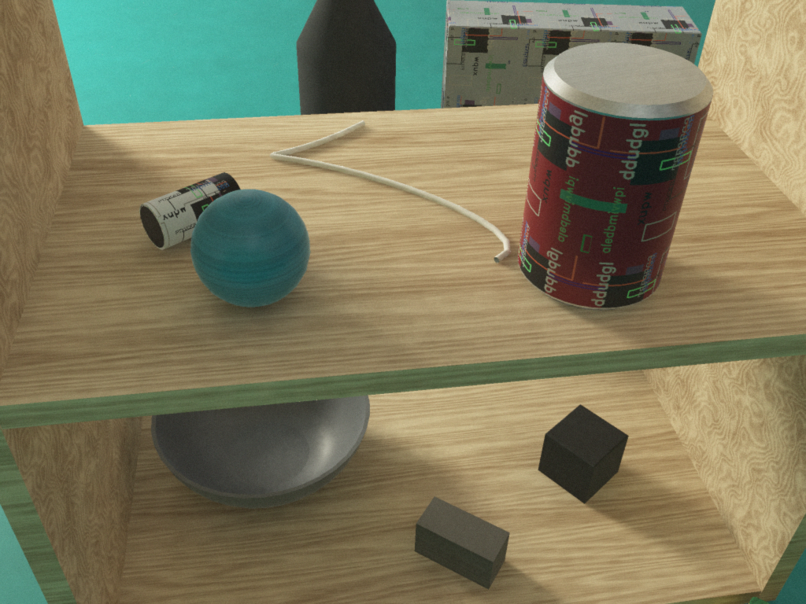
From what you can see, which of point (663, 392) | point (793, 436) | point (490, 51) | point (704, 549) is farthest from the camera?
point (663, 392)

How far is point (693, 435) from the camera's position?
0.63m

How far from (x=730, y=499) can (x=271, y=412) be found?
0.35 metres

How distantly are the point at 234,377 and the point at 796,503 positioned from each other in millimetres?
362

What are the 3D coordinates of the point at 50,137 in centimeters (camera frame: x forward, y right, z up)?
(46.1, -20.0, 9.4)

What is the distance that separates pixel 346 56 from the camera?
2.229 feet

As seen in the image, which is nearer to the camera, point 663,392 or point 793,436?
point 793,436

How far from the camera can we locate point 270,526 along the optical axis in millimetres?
582

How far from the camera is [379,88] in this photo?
2.321 feet

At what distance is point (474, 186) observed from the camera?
0.49 meters

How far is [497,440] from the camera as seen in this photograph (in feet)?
2.13

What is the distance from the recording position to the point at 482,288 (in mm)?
413

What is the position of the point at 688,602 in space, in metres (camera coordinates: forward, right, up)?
(0.545, 0.192, -0.202)

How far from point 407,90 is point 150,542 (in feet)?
2.62

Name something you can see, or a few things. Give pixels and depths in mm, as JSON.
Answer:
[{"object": "block", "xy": [461, 542], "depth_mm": 537}]

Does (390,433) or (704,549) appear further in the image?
(390,433)

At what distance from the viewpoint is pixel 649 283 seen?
39.6cm

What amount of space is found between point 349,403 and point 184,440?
5.04 inches
